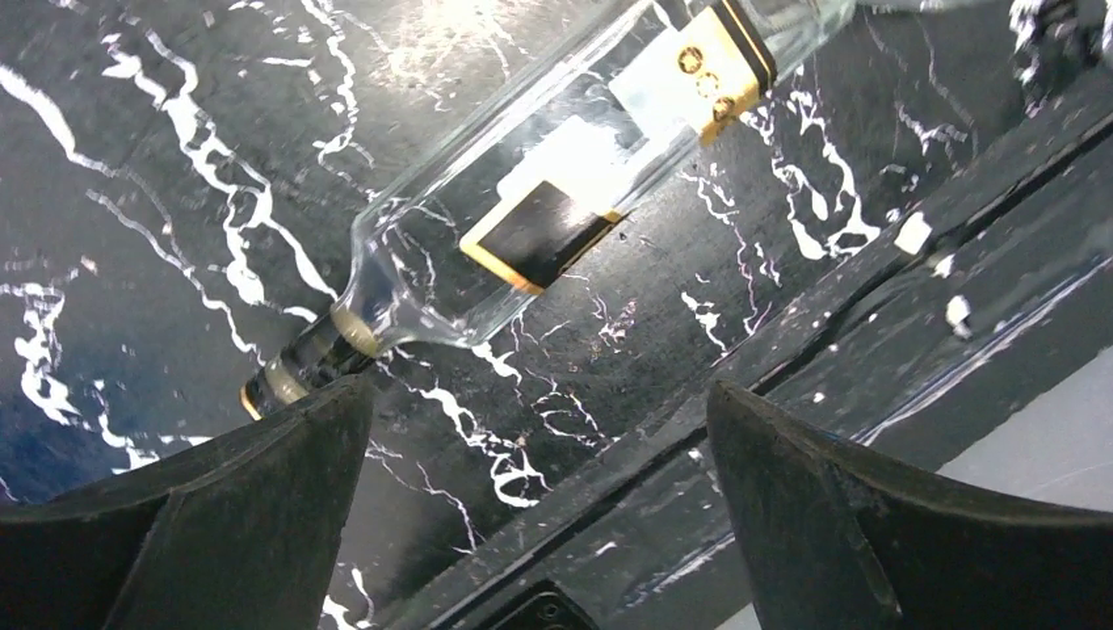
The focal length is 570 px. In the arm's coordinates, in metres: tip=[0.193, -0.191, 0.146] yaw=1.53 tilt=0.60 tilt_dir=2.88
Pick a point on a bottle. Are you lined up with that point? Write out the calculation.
Bottle: pixel (523, 189)
Going straight down, the gripper lands at: (500, 280)
Gap right in the image ~ 0.004 m
Gap up in the image ~ 0.046 m
Image right, in the arm's axes = (cos(yaw), sin(yaw)) = (cos(1.53), sin(1.53)) = (0.041, 0.999)
Image up, in the arm's axes = (-sin(yaw), cos(yaw)) = (-0.999, 0.041)
Move = gap right * image right + gap up * image up = 0.004 * (0.041, 0.999) + 0.046 * (-0.999, 0.041) = (-0.046, 0.006) m
New position = tip + move = (0.193, -0.191) + (-0.046, 0.006) = (0.147, -0.185) m
Distance to move = sqrt((-0.046)**2 + 0.006**2) = 0.046 m
Lined up (within 0.02 m)? 0.046 >= 0.02, so no
